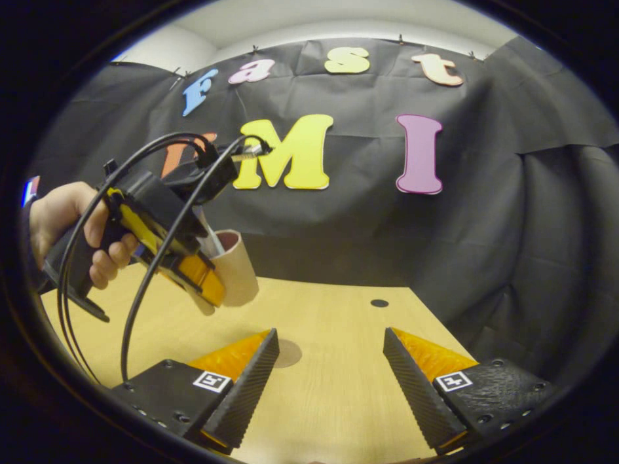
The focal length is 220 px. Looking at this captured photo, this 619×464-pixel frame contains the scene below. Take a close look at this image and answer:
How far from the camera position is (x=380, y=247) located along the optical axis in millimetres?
634

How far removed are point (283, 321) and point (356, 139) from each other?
63.3cm

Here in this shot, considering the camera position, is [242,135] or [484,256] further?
[242,135]

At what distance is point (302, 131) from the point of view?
66.2 centimetres

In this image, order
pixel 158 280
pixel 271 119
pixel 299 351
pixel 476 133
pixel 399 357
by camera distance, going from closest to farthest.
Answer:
pixel 399 357 → pixel 299 351 → pixel 476 133 → pixel 158 280 → pixel 271 119

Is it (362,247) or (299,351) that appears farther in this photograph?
(362,247)

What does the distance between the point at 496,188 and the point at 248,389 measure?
0.794m

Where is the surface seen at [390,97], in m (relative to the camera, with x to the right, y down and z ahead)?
(0.275, -0.567, 0.573)

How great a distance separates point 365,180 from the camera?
23.94 inches

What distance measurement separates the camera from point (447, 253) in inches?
22.00

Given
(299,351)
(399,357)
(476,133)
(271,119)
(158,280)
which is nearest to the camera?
(399,357)

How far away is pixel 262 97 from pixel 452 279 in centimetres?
108.1

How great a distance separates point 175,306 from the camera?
421 mm

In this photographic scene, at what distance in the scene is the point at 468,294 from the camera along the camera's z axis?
530 millimetres

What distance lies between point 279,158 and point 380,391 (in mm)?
763

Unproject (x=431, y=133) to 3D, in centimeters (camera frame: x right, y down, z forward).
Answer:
(36.9, -36.1, 50.7)

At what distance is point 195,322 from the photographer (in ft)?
1.204

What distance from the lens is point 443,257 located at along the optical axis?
564 mm

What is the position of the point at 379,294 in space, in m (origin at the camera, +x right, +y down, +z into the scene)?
(0.214, 0.222, 0.596)

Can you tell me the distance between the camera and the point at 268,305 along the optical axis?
504 mm

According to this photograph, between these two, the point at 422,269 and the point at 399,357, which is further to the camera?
the point at 422,269

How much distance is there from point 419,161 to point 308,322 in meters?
0.590

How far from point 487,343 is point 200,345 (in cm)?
90.6
